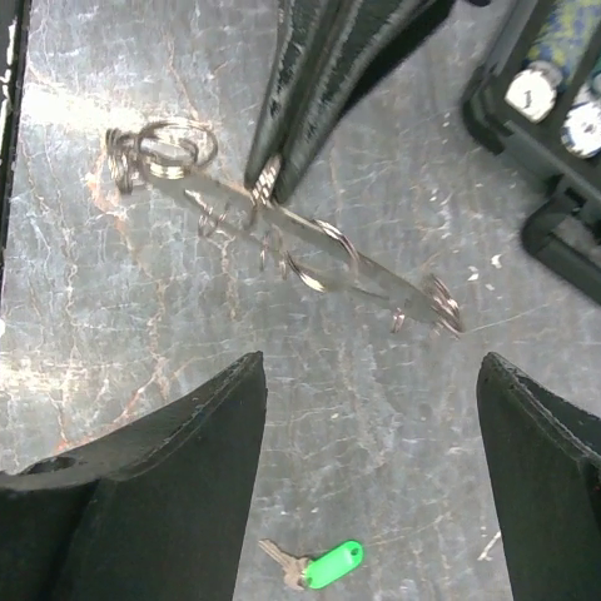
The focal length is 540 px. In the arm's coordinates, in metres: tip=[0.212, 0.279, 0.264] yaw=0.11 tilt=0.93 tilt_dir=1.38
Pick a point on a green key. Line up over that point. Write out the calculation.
Green key: pixel (341, 560)
Going straight down, the gripper lands at: (244, 319)
Offset right in the image ≈ 0.072 m
Offset up in the image ≈ -0.186 m
Image right, in the arm's axes = (cos(yaw), sin(yaw)) = (cos(0.11), sin(0.11)) = (0.994, 0.110)
Image up, in the arm's axes = (-sin(yaw), cos(yaw)) = (-0.110, 0.994)
Move = offset right × image right + offset up × image up = 0.072 × (0.994, 0.110) + (-0.186) × (-0.110, 0.994) = (0.092, -0.177) m
New position = tip + move = (0.212, 0.279) + (0.092, -0.177) = (0.304, 0.102) m
Distance to move = √(0.092² + (-0.177)²) = 0.199 m
Already lined up (within 0.02 m)? 0.199 ≥ 0.02, so no
